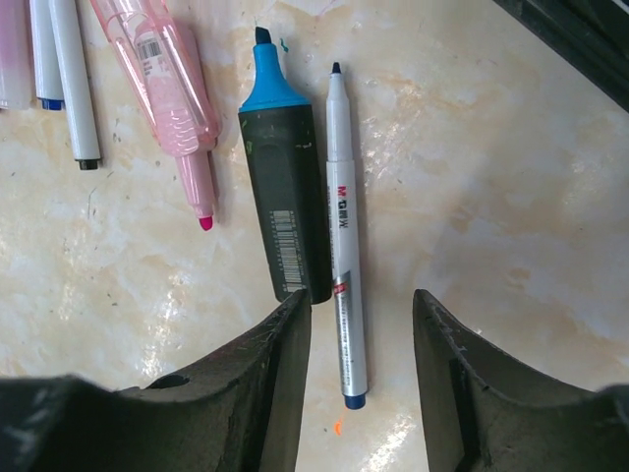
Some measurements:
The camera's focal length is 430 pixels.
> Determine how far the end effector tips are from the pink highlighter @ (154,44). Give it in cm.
It's 11.6 cm.
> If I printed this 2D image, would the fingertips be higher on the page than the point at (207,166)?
No.
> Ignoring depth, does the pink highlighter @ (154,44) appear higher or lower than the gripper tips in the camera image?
In the camera image, the pink highlighter @ (154,44) appears higher than the gripper tips.
